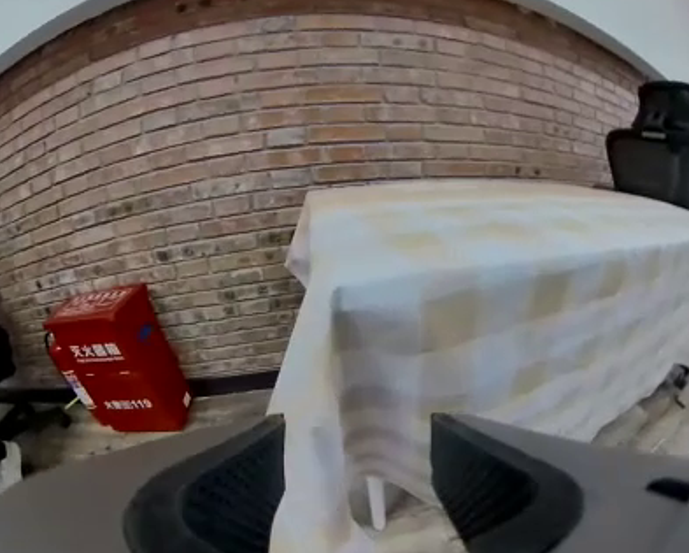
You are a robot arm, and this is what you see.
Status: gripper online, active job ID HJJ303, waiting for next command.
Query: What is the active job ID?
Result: HJJ303
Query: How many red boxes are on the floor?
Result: There is one red box.
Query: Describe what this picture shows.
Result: A gripper's two dark fingers are in front of a table draped with a pale checked cloth, with a brick wall behind it and a red box with white writing on the floor to the left.
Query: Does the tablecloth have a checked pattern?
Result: Yes, it does.
Query: Tell me the distance from the viewpoint to the brick wall near (332, 85).
Result: 711 millimeters, roughly.
